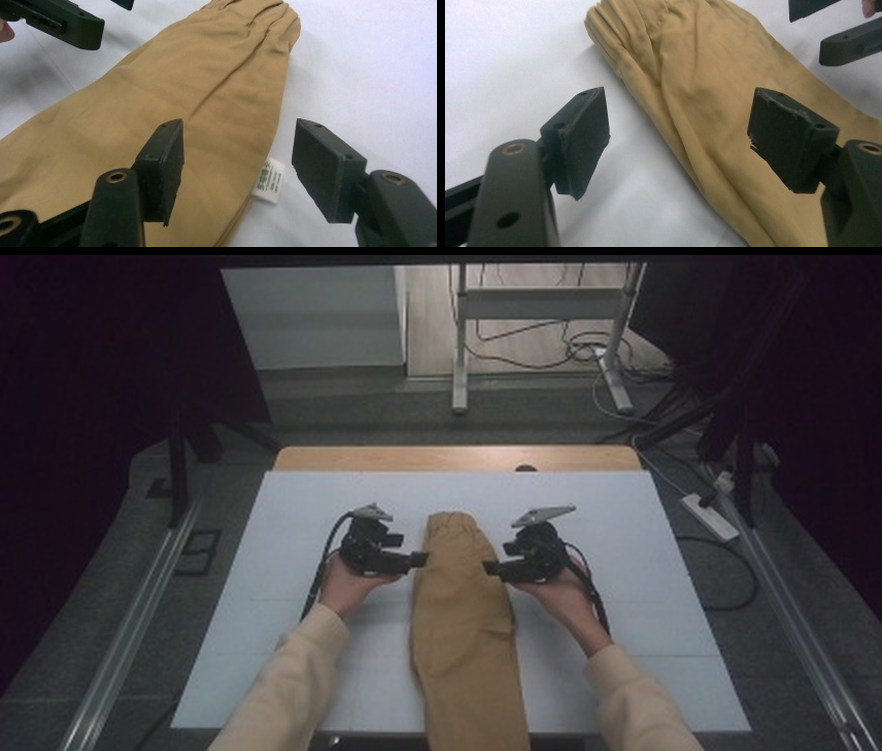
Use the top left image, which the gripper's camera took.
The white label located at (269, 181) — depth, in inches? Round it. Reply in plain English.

The range from the camera to the white label located at (269, 181) is 5in.

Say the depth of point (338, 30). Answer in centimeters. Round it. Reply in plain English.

Measured from the camera, point (338, 30) is 20cm away.

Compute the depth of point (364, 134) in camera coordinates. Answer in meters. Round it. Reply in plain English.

From the lens, point (364, 134) is about 0.15m away.

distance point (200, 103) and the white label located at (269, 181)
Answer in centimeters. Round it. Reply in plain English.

A straight line from point (200, 103) to the white label located at (269, 181) would be 7cm long.

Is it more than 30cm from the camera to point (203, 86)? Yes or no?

no

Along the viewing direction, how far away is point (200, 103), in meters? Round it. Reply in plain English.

Point (200, 103) lies at roughly 0.16m from the camera.

